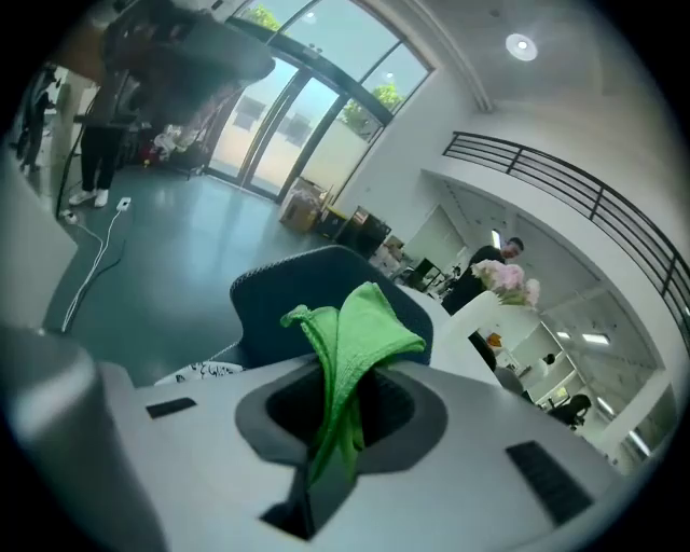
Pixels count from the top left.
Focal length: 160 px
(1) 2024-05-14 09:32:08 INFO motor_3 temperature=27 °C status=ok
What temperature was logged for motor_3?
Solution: The logged temperature for motor_3 was 27 °C.
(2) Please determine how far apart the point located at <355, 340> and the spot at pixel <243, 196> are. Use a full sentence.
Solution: The estimated distance from the spot at pixel <243, 196> to the point located at <355, 340> is 2.91 m.
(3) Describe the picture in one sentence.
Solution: A fisheye view of a bright indoor space shows a green cloth draped in a dark opening on a light surface, with a dark chair, people, glass doors and an upper-level railing beyond.
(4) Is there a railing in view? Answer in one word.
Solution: Yes
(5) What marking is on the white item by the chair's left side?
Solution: It has black, scribble-like markings on it.
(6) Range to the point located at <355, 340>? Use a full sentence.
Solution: In camera coordinates, the point located at <355, 340> has a depth of 0.10 m.
